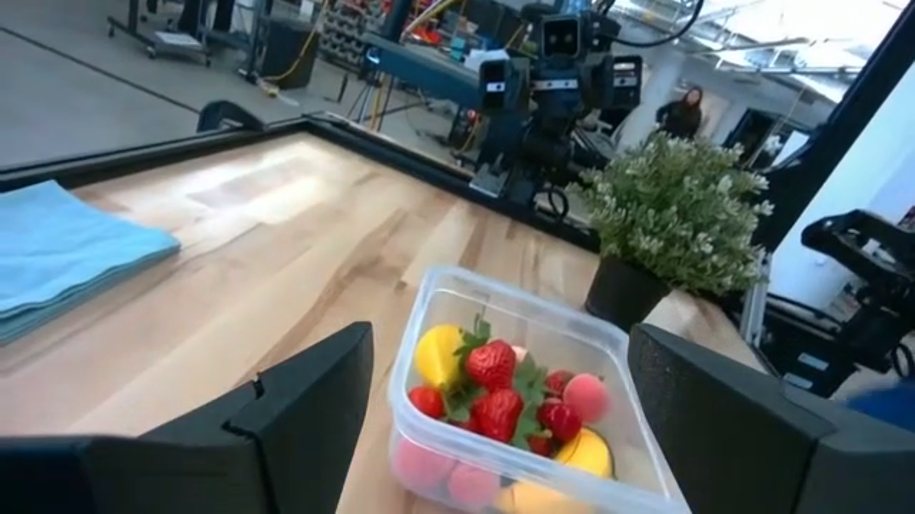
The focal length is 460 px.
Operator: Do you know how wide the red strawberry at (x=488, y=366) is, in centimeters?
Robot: 3.1cm
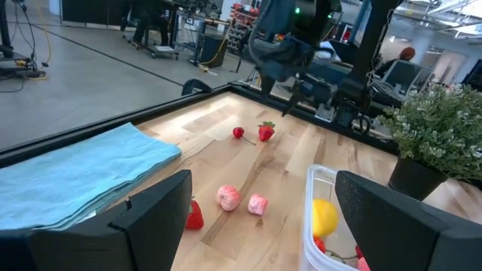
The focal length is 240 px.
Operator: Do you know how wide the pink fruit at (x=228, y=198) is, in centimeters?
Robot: 3.3cm
